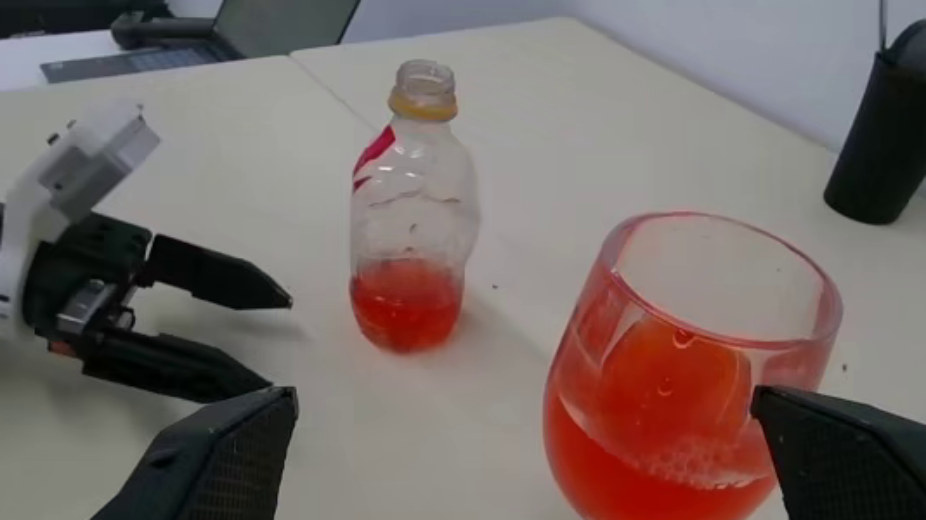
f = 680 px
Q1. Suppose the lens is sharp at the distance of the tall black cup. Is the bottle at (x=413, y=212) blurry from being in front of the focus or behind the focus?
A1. in front of the focus

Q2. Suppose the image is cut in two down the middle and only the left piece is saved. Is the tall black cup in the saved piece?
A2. no

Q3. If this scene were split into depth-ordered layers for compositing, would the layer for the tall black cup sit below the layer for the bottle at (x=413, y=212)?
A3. yes

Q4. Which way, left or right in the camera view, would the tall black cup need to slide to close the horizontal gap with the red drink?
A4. left

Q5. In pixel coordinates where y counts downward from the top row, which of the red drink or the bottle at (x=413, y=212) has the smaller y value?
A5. the bottle

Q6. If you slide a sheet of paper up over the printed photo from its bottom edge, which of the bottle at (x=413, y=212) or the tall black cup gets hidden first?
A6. the bottle

